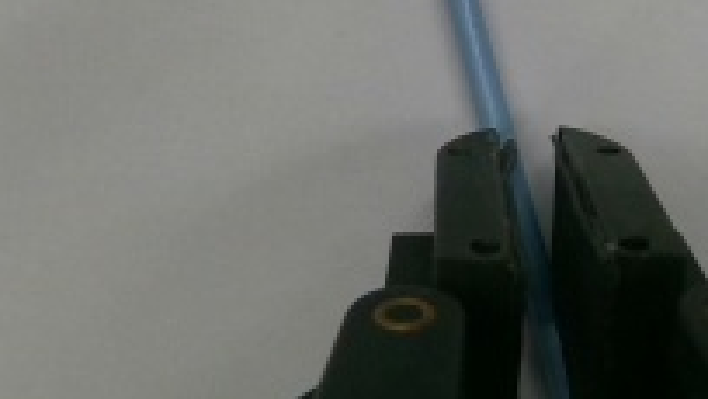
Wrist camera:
Checking: how far is pixel (671, 182) from my camera right now in cm? -> Around 10.6 centimeters.
How much distance separates the camera from pixel (445, 202) in cm? -> Around 8.0 centimeters.
Depth reading at pixel (647, 189) in cm? -> Around 7.8 centimeters.
